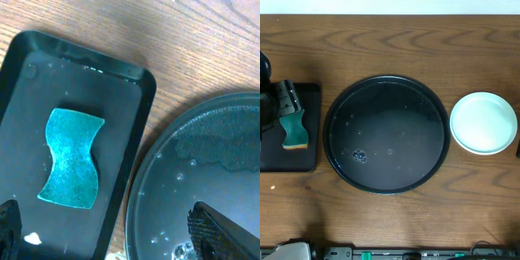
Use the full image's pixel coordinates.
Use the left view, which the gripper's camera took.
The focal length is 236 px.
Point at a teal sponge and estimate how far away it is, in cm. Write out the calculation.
Location: (71, 167)
Endpoints: (65, 206), (78, 111)
Size in the image = √((78 - 65)² + (206 - 111)²) = 96 px
True size ≈ 11.4 cm
Depth = focal length · true size / size in the image = 236 · 11.4 / 96 = 28.0 cm
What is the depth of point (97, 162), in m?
0.316
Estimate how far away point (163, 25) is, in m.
0.345
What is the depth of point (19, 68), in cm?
31.6
